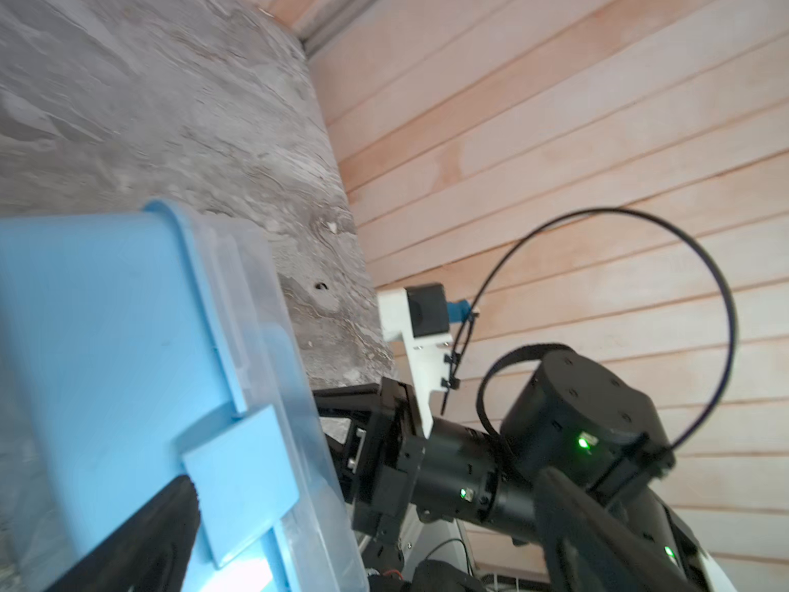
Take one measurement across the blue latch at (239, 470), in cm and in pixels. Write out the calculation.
Real span ≈ 4.9 cm
Edges: (226, 428), (260, 535)
Span in the image = sqrt((260 - 226)^2 + (535 - 428)^2) = 112 px
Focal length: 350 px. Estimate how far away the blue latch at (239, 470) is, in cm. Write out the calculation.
Distance from the camera = focal length * real span / span in the image = 350 * 4.9 / 112 = 15.3 cm
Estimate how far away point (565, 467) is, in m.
0.188
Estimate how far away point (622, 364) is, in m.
0.522
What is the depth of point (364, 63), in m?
0.622
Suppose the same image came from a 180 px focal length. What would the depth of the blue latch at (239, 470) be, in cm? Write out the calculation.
Distance from the camera = focal length * real span / span in the image = 180 * 4.9 / 112 = 7.9 cm
